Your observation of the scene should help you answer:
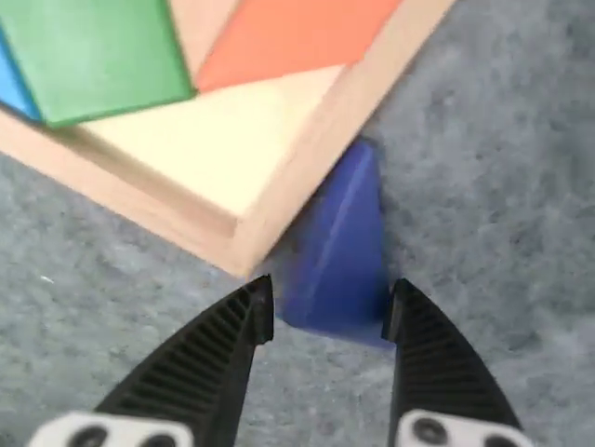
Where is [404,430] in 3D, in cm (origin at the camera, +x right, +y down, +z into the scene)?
(1.9, 3.6, 7.2)

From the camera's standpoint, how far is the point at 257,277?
4.65 inches

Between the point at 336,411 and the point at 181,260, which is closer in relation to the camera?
the point at 181,260

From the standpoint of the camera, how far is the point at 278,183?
4.02 inches

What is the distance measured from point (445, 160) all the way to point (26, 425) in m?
0.17

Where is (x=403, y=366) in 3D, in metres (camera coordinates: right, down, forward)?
(0.023, 0.031, 0.090)

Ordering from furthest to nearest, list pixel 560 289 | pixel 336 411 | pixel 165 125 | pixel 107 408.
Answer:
pixel 336 411
pixel 560 289
pixel 165 125
pixel 107 408

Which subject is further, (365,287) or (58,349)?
(58,349)

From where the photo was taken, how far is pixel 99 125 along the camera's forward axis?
4.01 inches

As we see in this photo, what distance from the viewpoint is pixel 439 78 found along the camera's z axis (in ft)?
0.32

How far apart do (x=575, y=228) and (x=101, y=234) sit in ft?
0.42

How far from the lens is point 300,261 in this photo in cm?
11.4

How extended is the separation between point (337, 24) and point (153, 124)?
0.05m

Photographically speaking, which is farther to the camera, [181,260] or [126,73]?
[181,260]

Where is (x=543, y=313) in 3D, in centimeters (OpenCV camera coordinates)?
(7.5, 2.8, 12.6)

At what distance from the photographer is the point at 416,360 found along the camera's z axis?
0.09 m

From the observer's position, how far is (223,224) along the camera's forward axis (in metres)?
0.11

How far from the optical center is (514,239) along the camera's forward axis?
116 millimetres

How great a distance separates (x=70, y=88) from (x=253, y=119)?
0.04 m

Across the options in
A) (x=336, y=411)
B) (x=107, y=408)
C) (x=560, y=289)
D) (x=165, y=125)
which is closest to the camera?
(x=107, y=408)

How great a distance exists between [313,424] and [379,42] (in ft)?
0.41

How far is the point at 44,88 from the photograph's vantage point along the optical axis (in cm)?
9.2

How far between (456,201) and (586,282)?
48mm
